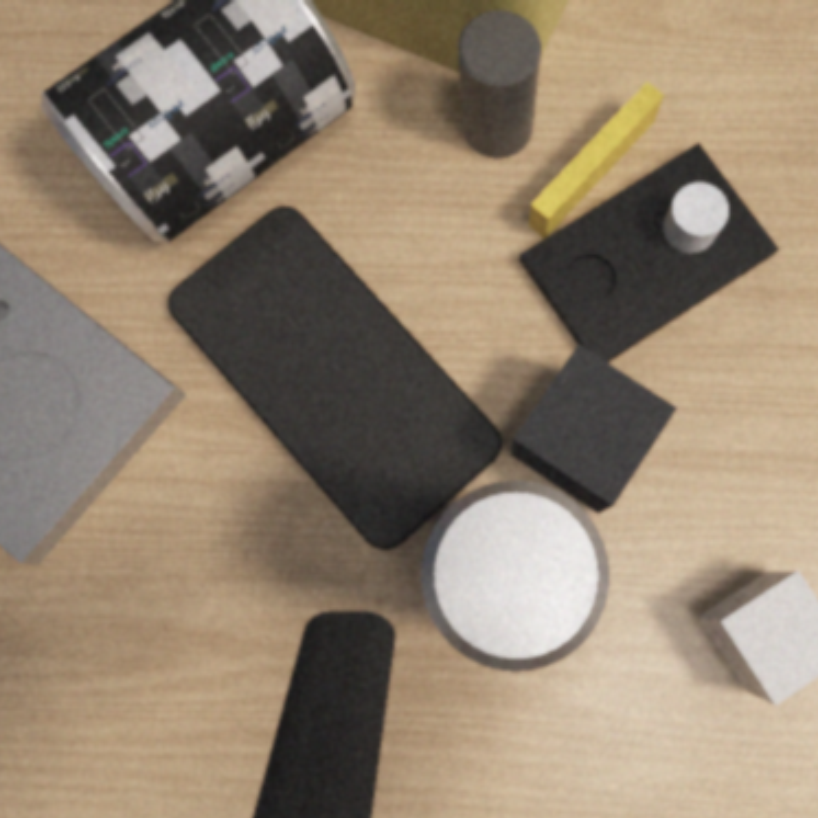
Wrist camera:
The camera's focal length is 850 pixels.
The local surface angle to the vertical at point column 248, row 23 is 77 degrees.
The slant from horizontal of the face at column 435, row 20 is 90 degrees.
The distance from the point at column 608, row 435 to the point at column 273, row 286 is 16.6 cm.
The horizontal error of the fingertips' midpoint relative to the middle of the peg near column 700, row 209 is 17.7 cm.
